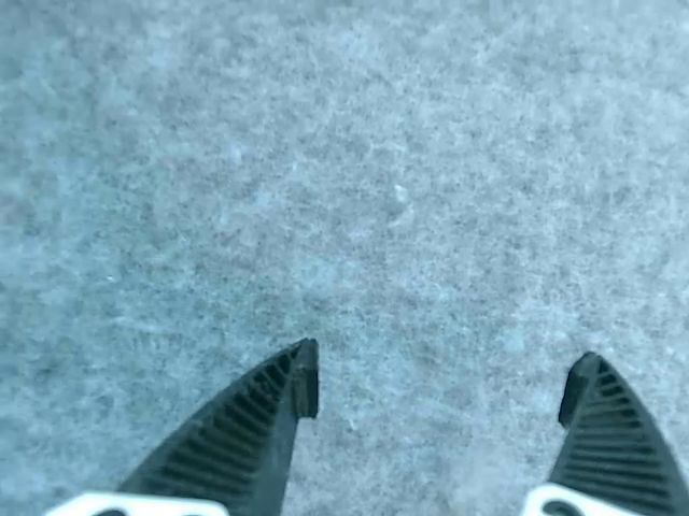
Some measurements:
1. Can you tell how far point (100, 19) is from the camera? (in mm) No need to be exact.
Around 134 millimeters
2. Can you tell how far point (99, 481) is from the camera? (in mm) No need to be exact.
Around 120 millimeters
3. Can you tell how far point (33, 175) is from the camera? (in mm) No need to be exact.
Around 127 millimeters
